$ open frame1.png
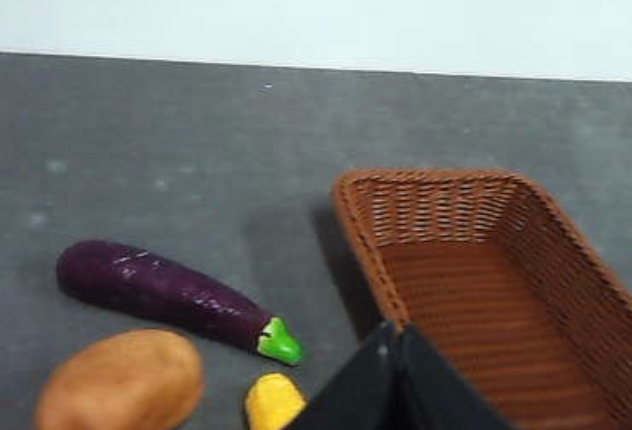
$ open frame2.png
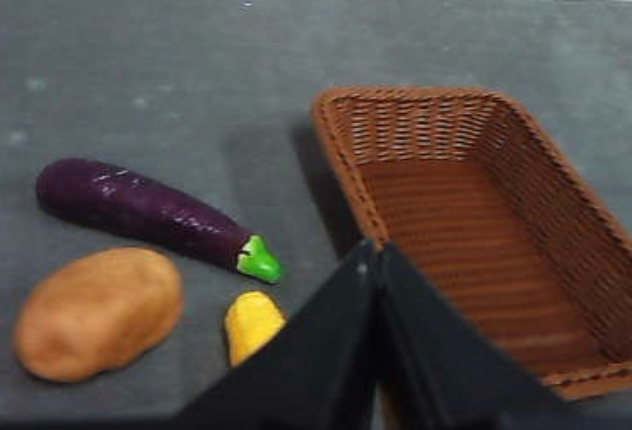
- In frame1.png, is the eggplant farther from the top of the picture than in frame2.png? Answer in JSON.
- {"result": "yes"}
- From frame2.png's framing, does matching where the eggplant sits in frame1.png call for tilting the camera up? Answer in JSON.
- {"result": "yes"}
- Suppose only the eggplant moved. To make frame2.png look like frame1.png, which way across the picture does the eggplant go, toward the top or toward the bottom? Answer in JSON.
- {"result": "toward the bottom"}
